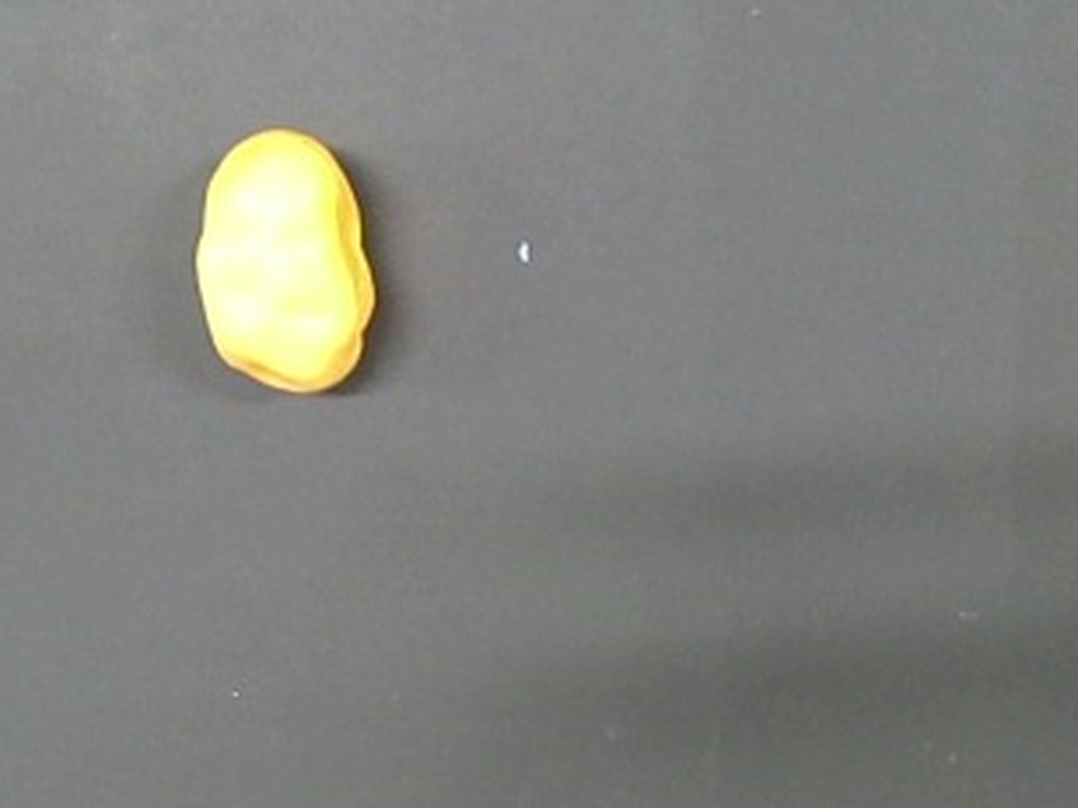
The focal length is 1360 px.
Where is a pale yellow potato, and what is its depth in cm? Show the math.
Location: (285, 281)
Edges: (255, 137), (308, 390)
Size in pixels = √((308 - 255)² + (390 - 137)²) = 258 px
Actual size ≈ 9.2 cm
Distance from the camera = focal length × actual size / size in pixels = 1360 × 9.2 / 258 = 48.5 cm
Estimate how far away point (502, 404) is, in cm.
54.3
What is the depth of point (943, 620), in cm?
57.0
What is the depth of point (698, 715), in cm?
58.0
